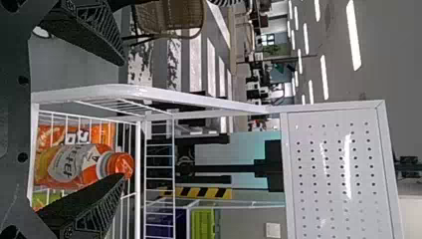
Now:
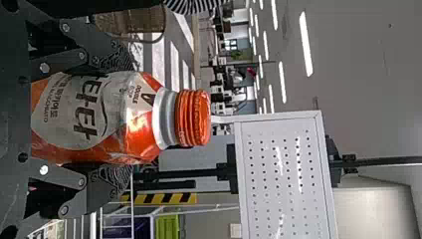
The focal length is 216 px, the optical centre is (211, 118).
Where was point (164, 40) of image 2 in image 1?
[201, 37]
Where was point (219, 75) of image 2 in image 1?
[255, 71]
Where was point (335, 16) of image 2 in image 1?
[392, 0]
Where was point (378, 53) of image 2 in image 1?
out of view
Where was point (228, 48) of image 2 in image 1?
[265, 43]
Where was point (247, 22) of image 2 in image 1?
[285, 15]
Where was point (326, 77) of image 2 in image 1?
[378, 70]
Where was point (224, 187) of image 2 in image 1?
[261, 185]
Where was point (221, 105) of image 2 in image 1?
[257, 101]
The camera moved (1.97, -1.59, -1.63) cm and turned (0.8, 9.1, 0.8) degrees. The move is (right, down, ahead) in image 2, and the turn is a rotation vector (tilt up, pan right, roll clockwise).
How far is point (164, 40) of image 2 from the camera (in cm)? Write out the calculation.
Same point in image 1: (201, 37)
Lens distortion: small
Corrected for the turn = (201, 37) rotated by (-0.8, -9.1, -0.8) degrees = (165, 39)
Disparity in x = 165 - 164 = 1 px, too small to triangulate
Depth by eye ≈ 414.3 cm
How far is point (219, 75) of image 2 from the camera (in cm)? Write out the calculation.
Same point in image 1: (255, 71)
Lens distortion: small
Corrected for the turn = (255, 71) rotated by (-0.8, -9.1, -0.8) degrees = (219, 75)
Disparity in x = 219 - 219 = 0 px, too small to triangulate
Depth by eye ≈ 948.7 cm
